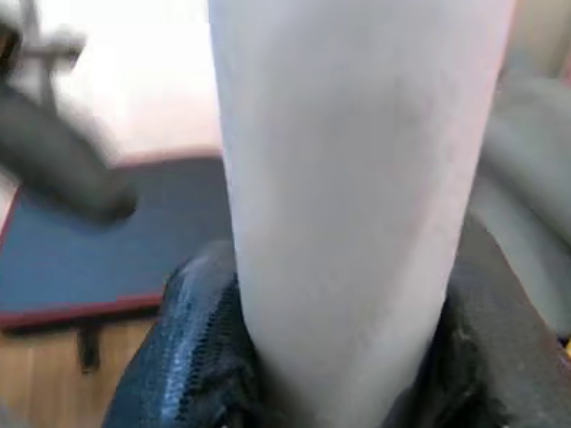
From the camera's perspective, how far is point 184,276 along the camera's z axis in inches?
2.97

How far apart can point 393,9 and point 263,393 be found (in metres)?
0.044

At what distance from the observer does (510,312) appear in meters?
0.067

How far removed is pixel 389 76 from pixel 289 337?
2.8 cm

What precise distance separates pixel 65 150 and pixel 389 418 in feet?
0.433

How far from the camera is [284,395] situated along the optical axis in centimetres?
6.7

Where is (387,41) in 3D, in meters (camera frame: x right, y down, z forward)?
(0.009, -0.015, 0.053)

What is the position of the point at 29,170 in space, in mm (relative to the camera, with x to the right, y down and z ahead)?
(-74, -13, 167)

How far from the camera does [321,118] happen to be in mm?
54

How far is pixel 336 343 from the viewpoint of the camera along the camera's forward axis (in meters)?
0.060

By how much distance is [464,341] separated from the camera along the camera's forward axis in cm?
6.4

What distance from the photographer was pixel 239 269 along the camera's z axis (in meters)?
0.063

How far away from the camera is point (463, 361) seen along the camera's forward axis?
6.3cm

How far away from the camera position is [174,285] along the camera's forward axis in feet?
0.245

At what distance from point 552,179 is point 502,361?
3.175 feet

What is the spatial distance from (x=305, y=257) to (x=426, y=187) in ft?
0.043

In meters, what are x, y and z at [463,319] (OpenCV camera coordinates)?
(0.020, 0.012, 0.066)
